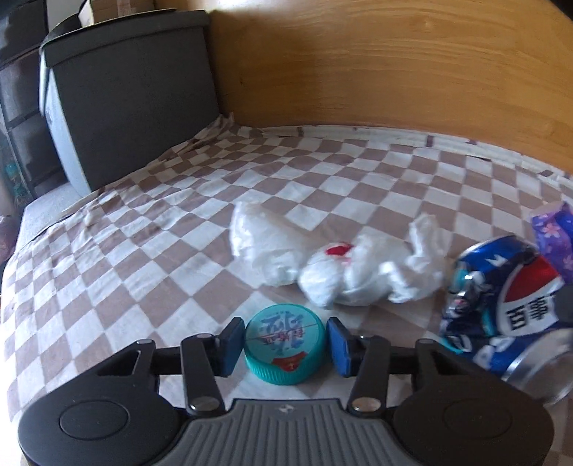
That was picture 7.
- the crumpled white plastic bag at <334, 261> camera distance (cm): 15.4
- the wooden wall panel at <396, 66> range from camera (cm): 34.0
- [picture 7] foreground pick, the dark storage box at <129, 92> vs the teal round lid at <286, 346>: teal round lid
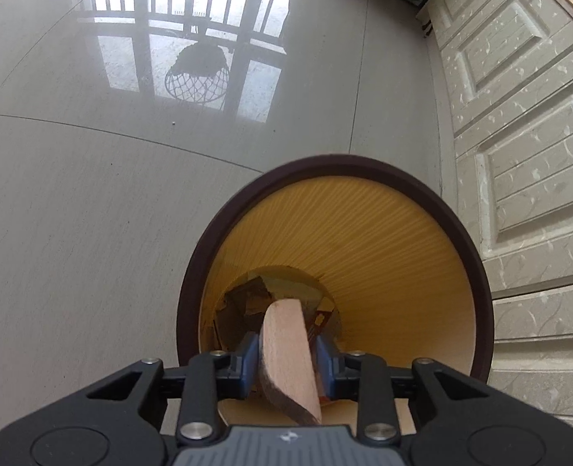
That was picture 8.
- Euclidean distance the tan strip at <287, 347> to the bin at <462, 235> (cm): 18.8
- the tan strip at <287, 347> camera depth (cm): 13.0
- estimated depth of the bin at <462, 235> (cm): 23.4
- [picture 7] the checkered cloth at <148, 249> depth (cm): 26.8
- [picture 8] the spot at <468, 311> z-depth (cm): 23.6
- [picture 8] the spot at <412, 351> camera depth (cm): 29.1
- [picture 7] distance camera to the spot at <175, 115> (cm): 52.0
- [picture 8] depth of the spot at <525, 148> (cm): 36.5
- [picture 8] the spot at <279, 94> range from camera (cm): 56.9
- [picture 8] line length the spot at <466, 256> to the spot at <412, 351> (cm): 12.0
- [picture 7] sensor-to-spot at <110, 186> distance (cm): 44.3
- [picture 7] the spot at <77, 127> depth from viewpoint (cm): 36.6
